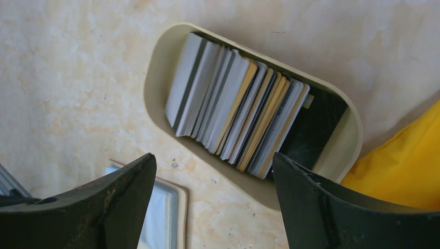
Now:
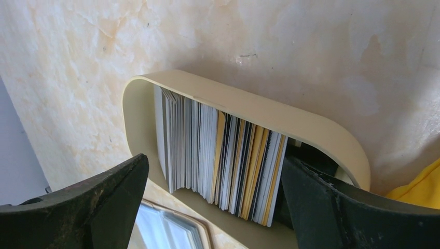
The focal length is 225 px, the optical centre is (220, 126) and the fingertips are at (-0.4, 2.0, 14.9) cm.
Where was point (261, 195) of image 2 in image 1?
[267, 146]
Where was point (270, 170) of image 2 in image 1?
[282, 122]
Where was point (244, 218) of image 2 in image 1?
[240, 169]
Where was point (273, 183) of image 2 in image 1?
[281, 135]
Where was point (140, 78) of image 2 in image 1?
[184, 24]
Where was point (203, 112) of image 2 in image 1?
[234, 64]
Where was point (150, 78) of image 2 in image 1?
[195, 24]
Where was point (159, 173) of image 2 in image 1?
[165, 123]
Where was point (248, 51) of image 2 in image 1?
[280, 29]
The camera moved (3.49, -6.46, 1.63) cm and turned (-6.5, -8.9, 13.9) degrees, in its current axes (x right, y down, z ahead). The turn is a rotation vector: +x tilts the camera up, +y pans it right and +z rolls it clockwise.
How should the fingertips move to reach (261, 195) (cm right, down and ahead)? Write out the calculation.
In image 1: (267, 146)
Lens distortion: small
With the camera's turn undone = (267, 146) rotated by (6.5, 8.9, -13.9) degrees = (305, 104)
Disparity in y = 104 - 195 = -91 px
Pixels from centre = 104 - 126 = -22 px
Depth = (focal length × move down - pixels from centre × move ahead) / disparity = (225 × (-6.46) - (-22) × 1.63) / (-91) = (-1453.5 - (-35.86)) / (-91) = -1417.64 / (-91) = 15.6 cm
Right of the camera = (x - centre x) × depth / focal length = (261 - 220) × 15.6 / 225 = 2.8 cm
Down from the camera = (y - centre y) × depth / focal length = (195 - 126) × 15.6 / 225 = 4.8 cm
From the fingertips = (right, down, depth) - fingertips = (2.8, 4.8, 15.6) - (-0.4, 2.0, 14.9) = (3.2, 2.8, 0.7) cm
Would closing now pinch that exact spot? no
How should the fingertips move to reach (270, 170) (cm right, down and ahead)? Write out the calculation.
In image 1: (282, 122)
Lens distortion: small
With the camera's turn undone = (282, 122) rotated by (6.5, 8.9, -13.9) degrees = (316, 75)
Disparity in y = 75 - 170 = -95 px
Pixels from centre = 75 - 126 = -51 px
Depth = (focal length × move down - pixels from centre × move ahead) / disparity = (225 × (-6.46) - (-51) × 1.63) / (-95) = (-1453.5 - (-83.13)) / (-95) = -1370.37 / (-95) = 14.4 cm
Right of the camera = (x - centre x) × depth / focal length = (270 - 220) × 14.4 / 225 = 3.2 cm
Down from the camera = (y - centre y) × depth / focal length = (170 - 126) × 14.4 / 225 = 2.8 cm
From the fingertips = (right, down, depth) - fingertips = (3.2, 2.8, 14.4) - (-0.4, 2.0, 14.9) = (3.6, 0.8, -0.5) cm
Would closing now pinch that exact spot? maybe
